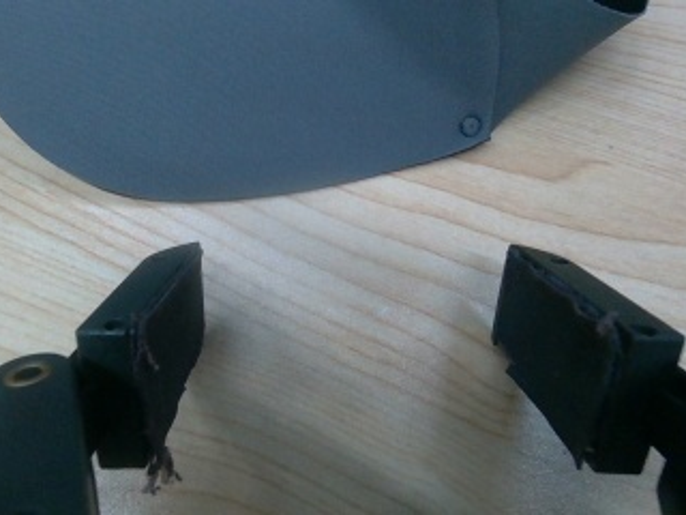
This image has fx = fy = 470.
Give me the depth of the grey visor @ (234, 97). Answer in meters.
Around 0.118 m.
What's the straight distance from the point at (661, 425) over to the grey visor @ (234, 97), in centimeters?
Around 10.9 cm.
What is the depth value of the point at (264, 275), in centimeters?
Around 11.7 cm.
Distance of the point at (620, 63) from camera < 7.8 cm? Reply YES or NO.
NO.
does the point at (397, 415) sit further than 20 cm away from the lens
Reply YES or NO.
NO.
